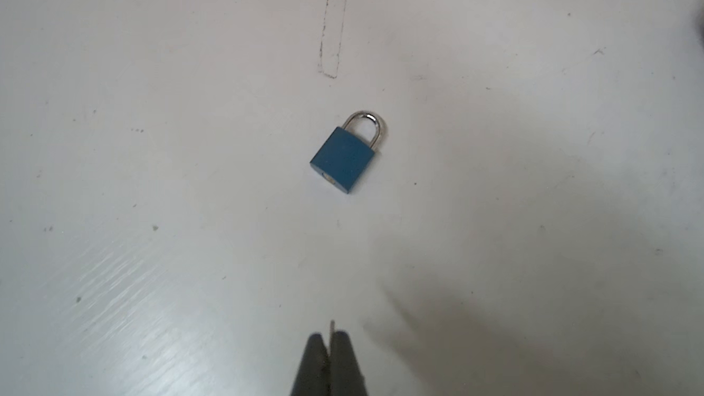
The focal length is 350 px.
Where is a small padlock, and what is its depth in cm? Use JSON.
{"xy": [343, 157], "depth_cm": 18.1}
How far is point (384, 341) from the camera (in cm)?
15.9
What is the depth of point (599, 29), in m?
0.217
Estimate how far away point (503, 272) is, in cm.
16.9
